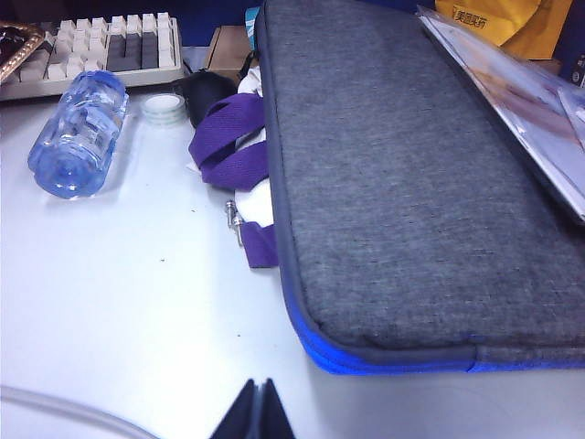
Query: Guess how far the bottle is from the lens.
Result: I'd estimate 330 mm.
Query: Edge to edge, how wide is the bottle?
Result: It's about 58 mm across.
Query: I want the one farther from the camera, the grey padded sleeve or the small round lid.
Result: The small round lid, by depth.
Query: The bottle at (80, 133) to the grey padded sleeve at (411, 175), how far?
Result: The distance is about 256 mm.
